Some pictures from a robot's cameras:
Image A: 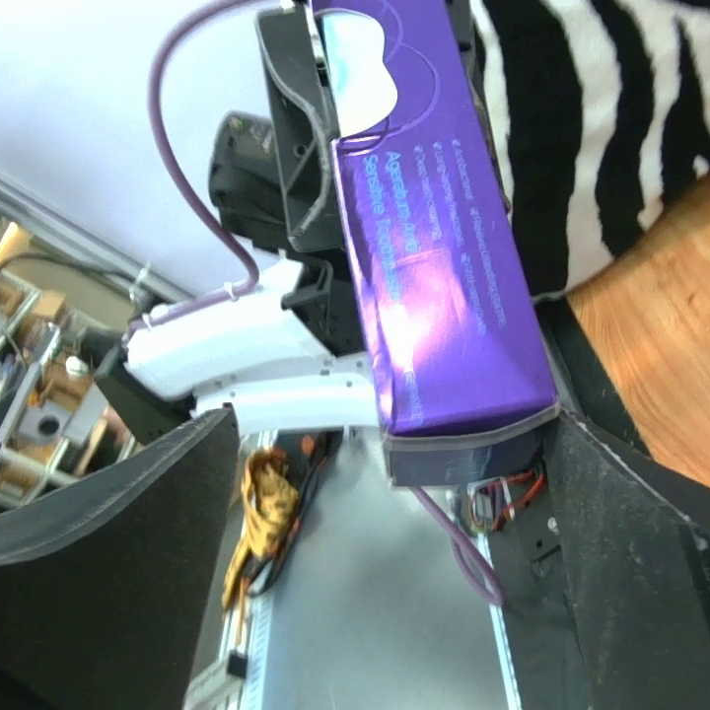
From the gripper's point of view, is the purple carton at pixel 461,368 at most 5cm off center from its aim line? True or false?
true
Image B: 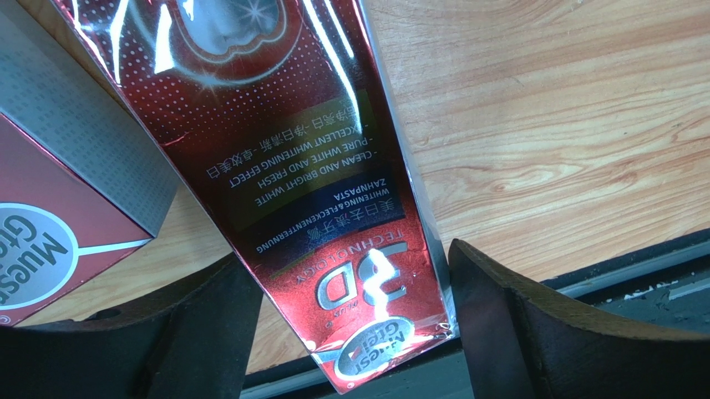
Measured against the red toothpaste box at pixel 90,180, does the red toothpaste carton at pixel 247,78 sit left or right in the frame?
right
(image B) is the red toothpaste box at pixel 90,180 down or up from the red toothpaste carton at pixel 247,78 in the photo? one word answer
down
